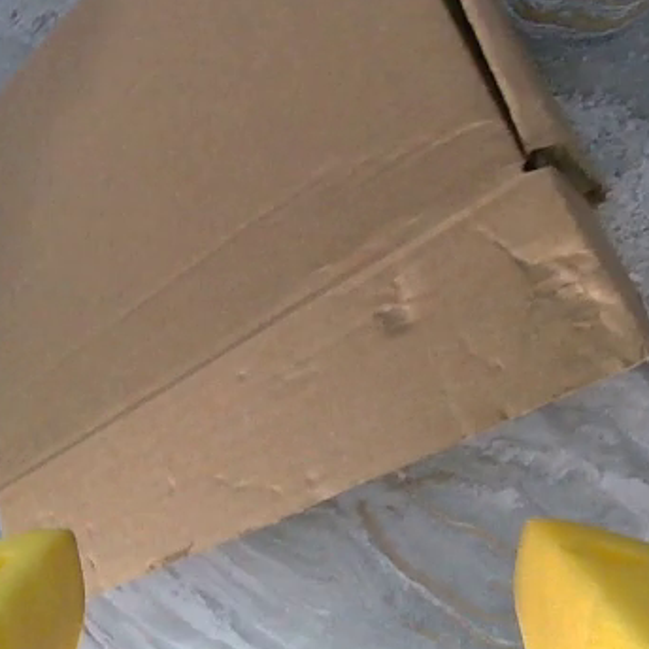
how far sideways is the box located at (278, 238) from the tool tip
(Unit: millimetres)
4 millimetres left
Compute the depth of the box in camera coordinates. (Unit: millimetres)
173 millimetres
